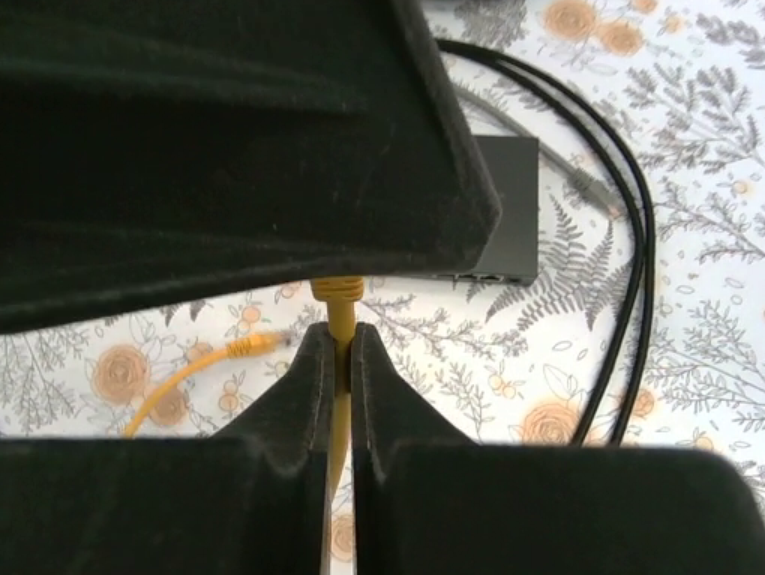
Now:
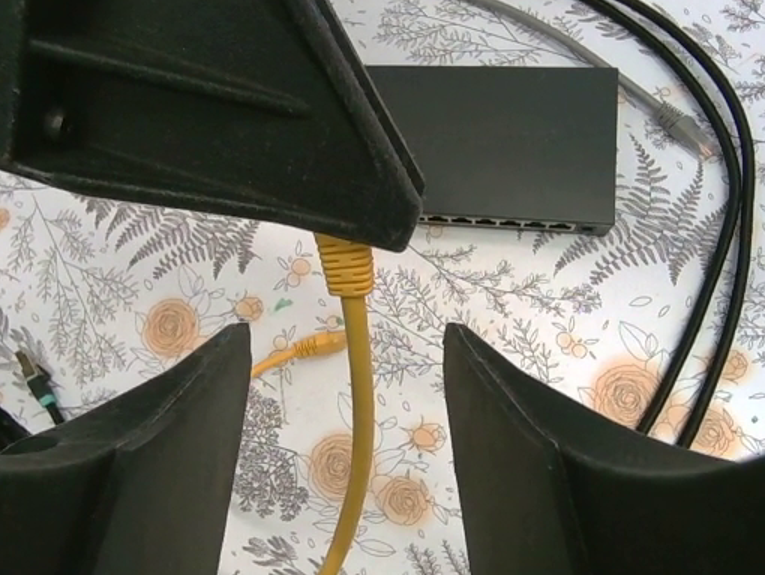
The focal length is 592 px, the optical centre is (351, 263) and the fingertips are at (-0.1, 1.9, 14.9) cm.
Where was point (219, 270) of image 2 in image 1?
[171, 318]
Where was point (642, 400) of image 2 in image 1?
[565, 435]
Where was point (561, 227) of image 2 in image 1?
[491, 278]
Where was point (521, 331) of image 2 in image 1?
[456, 374]
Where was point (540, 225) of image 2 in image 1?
[473, 277]
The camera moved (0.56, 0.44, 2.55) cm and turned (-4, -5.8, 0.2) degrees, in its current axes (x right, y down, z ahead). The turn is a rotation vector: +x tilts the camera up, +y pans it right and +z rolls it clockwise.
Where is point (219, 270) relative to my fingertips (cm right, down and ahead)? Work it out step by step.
In image 1: (171, 318)
Lens distortion: small
Corrected for the turn = (171, 318) rotated by (4, 5.8, -0.2) degrees = (235, 276)
Parallax in x = 235 − 219 = 16 px
Pixels from centre = 235 − 351 = -116 px
Depth = (focal length × move right − pixels from centre × move ahead) / parallax = (592 × 0.56 − (-116) × 2.55) / 16 = (331.52 − (-295.8)) / 16 = 627.32 / 16 = 39.2 cm
Right of the camera = (x − centre x) × depth / focal length = (219 − 351) × 39.2 / 592 = -8.7 cm
Down from the camera = (y − centre y) × depth / focal length = (270 − 263) × 39.2 / 592 = 0.5 cm
From the fingertips = (right, down, depth) − fingertips = (-8.7, 0.5, 39.2) − (-0.1, 1.9, 14.9) = (-8.6, -1.4, 24.3) cm
Would closing now pinch that exact spot? no
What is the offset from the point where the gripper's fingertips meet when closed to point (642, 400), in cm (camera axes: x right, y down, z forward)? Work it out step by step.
In image 1: (565, 435)
Lens distortion: small, but the shift is too small to rely on once the turn is undone
Depth by eye ≈ 33.1 cm
Right of the camera ≈ 16.5 cm
Down from the camera ≈ 7.7 cm
From the fingertips = (right, down, depth) − fingertips = (16.5, 7.7, 33.1) − (-0.1, 1.9, 14.9) = (16.6, 5.8, 18.2) cm
Would closing now pinch that exact spot? no
